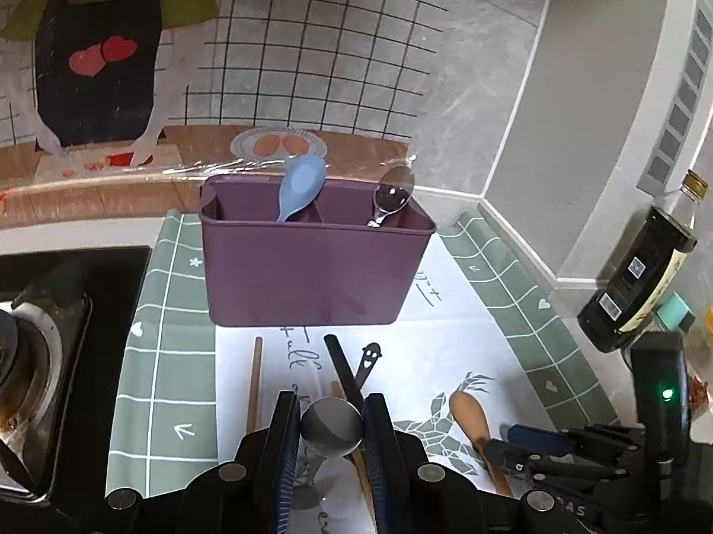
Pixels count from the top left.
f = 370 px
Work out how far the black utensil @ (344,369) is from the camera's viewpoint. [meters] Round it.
0.31 m, roughly.

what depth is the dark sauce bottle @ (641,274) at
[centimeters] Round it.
Looks like 32 cm.

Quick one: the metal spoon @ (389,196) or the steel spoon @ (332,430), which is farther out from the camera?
Probably the metal spoon.

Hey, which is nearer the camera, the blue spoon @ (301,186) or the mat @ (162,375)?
The mat is nearer.

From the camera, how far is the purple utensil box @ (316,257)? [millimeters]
That's 281 mm.

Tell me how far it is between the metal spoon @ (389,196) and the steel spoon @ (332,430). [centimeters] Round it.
26 cm or so.

